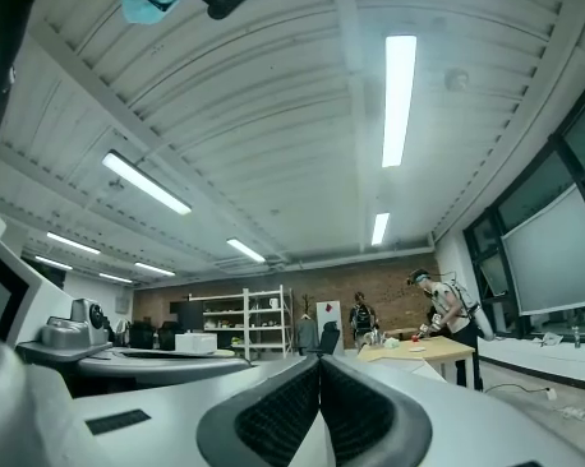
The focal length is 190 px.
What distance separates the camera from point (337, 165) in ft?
7.423

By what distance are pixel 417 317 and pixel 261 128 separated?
4618 millimetres

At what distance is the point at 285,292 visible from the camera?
16.065ft

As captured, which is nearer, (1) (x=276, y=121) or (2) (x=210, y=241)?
(1) (x=276, y=121)

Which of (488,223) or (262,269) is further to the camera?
(262,269)

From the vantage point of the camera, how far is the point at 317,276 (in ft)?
15.804

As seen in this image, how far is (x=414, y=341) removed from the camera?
1720 millimetres

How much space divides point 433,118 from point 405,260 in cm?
356.6

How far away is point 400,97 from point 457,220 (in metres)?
2.873

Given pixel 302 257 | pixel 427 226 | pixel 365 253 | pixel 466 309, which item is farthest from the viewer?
pixel 302 257

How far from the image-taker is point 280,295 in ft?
14.227

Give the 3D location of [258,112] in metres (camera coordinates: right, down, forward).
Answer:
(-0.324, -1.094, 1.662)

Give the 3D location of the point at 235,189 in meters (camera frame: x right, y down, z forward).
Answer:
(-0.779, -0.609, 2.662)

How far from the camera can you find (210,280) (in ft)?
19.128

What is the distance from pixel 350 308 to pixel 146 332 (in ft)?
14.557

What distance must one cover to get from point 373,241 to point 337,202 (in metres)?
1.216

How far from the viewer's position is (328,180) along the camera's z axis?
252.2cm

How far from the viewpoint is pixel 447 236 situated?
333.6cm

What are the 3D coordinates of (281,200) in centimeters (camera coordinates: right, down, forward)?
(-16.7, -49.4, 296.3)

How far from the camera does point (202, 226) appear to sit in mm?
3591

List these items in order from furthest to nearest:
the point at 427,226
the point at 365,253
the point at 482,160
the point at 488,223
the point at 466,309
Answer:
the point at 365,253 → the point at 427,226 → the point at 488,223 → the point at 482,160 → the point at 466,309

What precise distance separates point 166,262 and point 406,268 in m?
6.615

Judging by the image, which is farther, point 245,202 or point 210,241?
point 210,241
